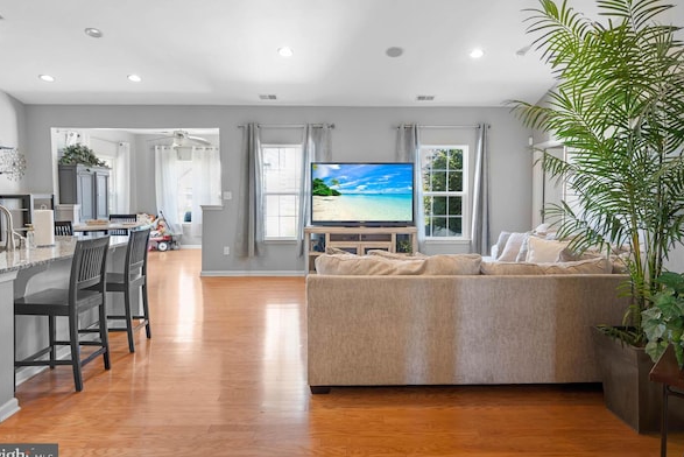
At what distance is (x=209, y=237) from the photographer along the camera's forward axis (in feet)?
22.3

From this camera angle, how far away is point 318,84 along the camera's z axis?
19.6 feet

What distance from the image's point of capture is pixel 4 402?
2.42m

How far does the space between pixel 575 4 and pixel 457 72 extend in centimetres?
158

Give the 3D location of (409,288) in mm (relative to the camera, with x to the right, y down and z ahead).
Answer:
(386, 342, 2677)

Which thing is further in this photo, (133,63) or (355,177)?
(355,177)

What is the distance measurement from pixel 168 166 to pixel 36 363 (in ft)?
26.2

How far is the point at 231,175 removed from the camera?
22.0 feet

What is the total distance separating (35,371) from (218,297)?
2333mm

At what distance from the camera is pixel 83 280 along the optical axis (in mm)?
2824

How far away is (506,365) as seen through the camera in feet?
8.88

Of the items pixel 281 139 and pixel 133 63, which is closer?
pixel 133 63

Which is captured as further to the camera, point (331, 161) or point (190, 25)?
point (331, 161)

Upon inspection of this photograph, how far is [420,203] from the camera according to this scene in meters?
6.59

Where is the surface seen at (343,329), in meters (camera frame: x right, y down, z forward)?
(0.01, 0.57, 2.68)

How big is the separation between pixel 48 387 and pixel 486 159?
5.69 metres

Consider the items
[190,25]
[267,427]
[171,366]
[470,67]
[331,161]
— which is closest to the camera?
[267,427]

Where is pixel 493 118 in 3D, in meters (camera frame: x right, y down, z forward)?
(2.17, -1.58, 6.65)

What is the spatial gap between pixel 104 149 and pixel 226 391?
311 inches

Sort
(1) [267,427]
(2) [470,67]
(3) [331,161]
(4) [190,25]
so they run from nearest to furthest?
(1) [267,427], (4) [190,25], (2) [470,67], (3) [331,161]

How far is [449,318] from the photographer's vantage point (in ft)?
8.83

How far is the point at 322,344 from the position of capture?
8.78ft

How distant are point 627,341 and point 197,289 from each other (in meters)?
4.72
